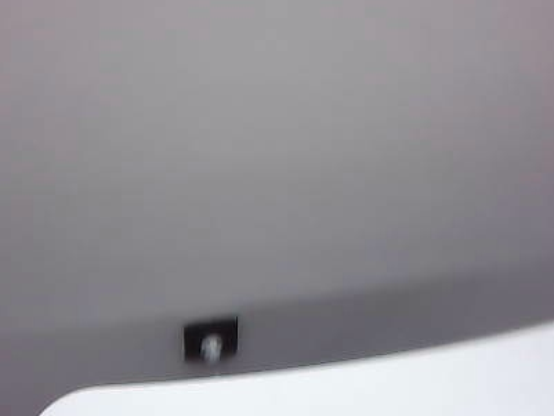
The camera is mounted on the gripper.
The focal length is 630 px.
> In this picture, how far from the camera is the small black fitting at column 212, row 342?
Around 977 mm.
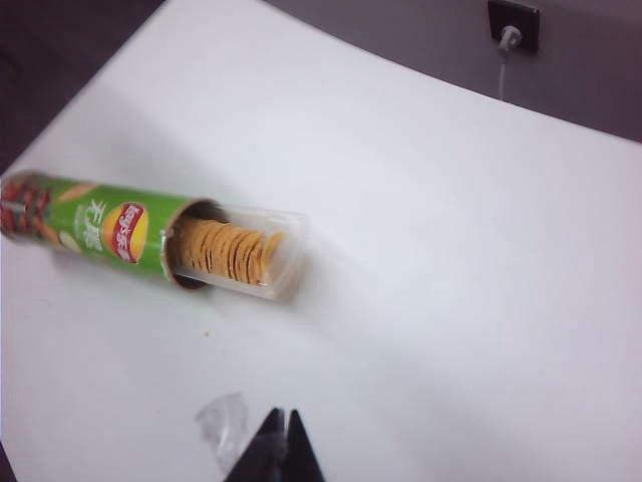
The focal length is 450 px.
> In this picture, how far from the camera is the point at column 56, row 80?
Around 1876 mm.
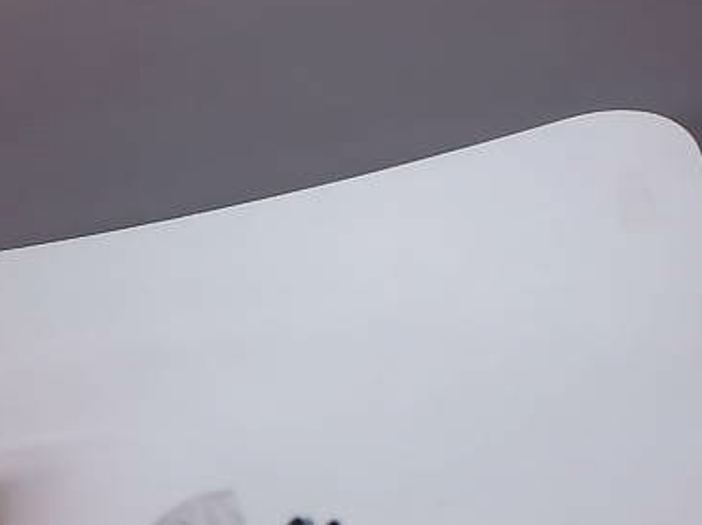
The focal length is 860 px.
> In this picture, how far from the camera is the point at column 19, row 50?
Around 843 mm.
